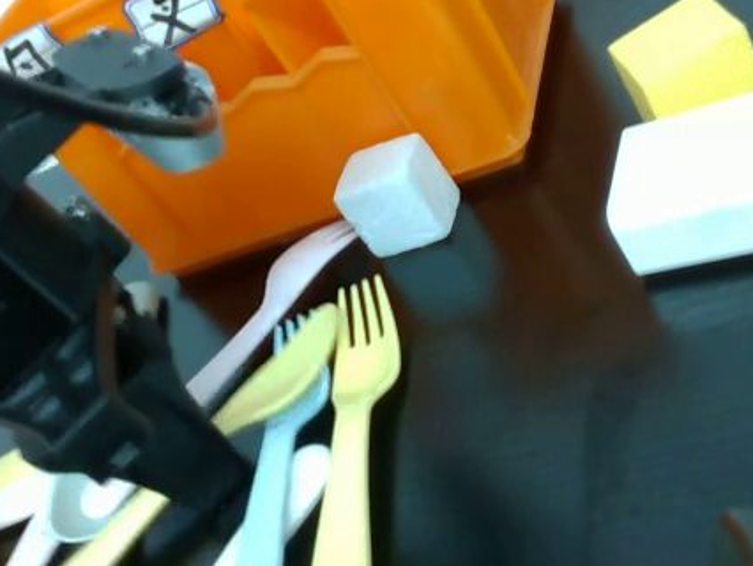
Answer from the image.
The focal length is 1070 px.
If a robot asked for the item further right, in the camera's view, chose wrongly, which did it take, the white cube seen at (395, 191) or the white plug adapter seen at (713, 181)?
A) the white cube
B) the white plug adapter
A
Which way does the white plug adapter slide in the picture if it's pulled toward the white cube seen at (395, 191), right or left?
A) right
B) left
B
